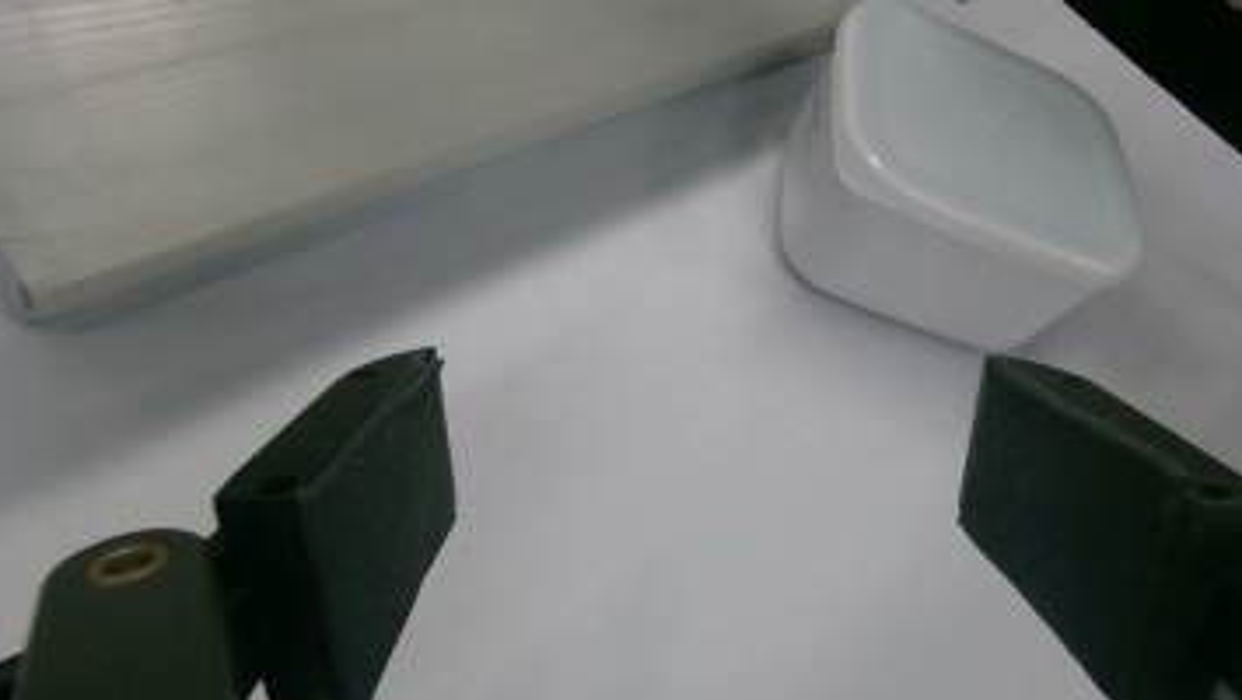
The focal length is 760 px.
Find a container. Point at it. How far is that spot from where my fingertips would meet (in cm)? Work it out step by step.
Where the fingertips would meet: at (691, 387), depth ≈ 10.8 cm
Container: at (967, 176), depth ≈ 25.7 cm
Forward = object depth - fingertip depth = 25.7 - 10.8 = 14.9 cm
Right of the fingertips ≈ 10.0 cm
Down from the fingertips ≈ -7.8 cm
Straight-line distance = √(forward² + right² + down²) = √(14.9² + 10.0² + (-7.8)²) = 19.6 cm
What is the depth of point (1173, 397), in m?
0.34
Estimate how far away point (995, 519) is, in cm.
10.2
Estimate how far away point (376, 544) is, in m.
0.09
